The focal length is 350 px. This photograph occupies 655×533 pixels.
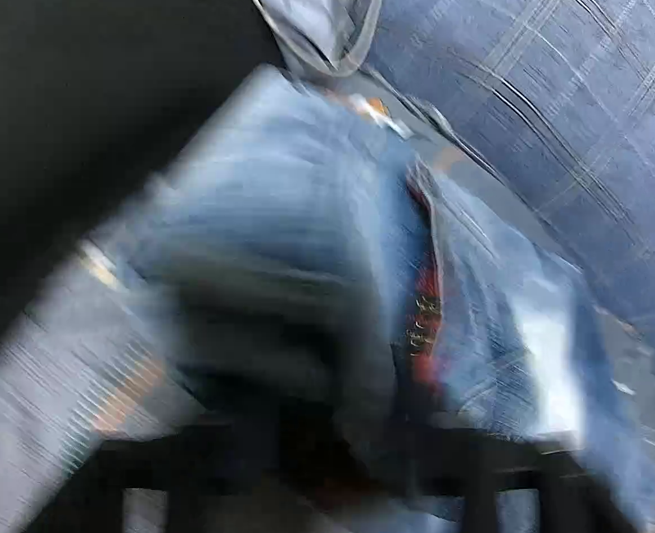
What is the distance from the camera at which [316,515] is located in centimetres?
12.7

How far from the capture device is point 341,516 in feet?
0.420

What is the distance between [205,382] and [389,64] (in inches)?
13.53

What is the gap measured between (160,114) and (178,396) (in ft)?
0.448

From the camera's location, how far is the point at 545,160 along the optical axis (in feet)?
1.055

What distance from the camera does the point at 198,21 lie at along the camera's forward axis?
15.2 cm

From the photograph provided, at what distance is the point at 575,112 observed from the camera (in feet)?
0.913

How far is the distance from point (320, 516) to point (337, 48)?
324 millimetres

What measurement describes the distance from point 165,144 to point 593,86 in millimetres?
404

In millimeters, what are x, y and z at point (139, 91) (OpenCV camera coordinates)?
(-91, -84, 136)

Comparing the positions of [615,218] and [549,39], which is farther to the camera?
[615,218]

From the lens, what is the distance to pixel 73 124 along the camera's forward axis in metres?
0.109

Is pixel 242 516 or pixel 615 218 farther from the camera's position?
pixel 615 218

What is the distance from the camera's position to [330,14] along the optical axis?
22.6 centimetres

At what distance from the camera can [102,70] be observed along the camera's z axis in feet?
0.371

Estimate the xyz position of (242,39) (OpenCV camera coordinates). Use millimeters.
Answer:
(-54, -144, 183)

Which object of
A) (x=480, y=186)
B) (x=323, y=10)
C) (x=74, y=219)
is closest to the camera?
(x=74, y=219)
